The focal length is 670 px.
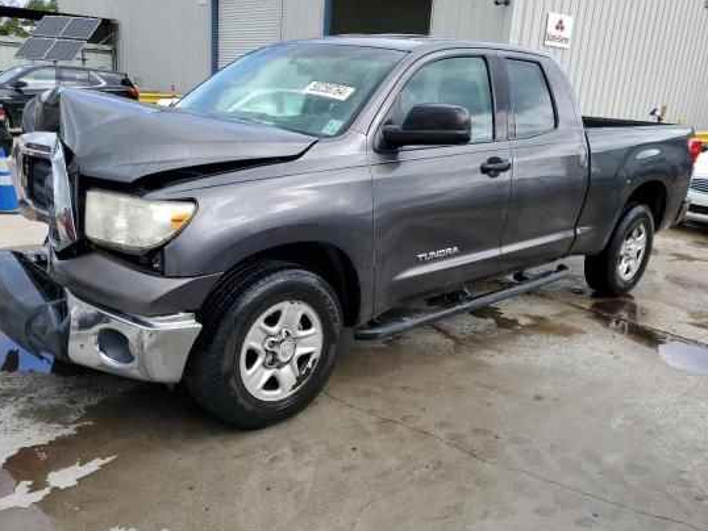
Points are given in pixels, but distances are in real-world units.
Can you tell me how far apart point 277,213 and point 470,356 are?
1951mm

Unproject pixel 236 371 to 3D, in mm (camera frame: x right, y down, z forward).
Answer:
(-518, 466, 2950)

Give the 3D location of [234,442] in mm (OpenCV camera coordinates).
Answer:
(-556, 826, 3129)

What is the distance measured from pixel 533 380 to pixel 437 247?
3.41ft

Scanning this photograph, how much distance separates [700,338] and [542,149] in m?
1.99

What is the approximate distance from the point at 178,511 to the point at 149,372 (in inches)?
22.2

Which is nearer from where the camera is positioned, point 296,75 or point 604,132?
point 296,75

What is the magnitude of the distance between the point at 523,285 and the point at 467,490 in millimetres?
2104

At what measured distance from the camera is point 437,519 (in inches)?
105

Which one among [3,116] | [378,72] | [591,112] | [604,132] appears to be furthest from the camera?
[591,112]

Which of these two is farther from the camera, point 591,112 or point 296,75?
point 591,112

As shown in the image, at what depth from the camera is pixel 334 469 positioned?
2.97 m

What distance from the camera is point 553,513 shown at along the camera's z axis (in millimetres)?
2761

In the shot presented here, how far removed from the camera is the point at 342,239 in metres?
3.24

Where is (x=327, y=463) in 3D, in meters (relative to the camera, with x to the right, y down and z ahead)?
(-0.12, 0.89, 3.02)

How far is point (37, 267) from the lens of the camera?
3442 millimetres

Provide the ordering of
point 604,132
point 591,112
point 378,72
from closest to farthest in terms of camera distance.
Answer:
1. point 378,72
2. point 604,132
3. point 591,112

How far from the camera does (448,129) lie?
324 centimetres

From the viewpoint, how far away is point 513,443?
330 cm

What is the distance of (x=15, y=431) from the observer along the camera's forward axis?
10.2ft

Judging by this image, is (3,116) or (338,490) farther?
(3,116)

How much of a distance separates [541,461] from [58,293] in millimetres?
2420

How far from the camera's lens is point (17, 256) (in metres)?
3.51
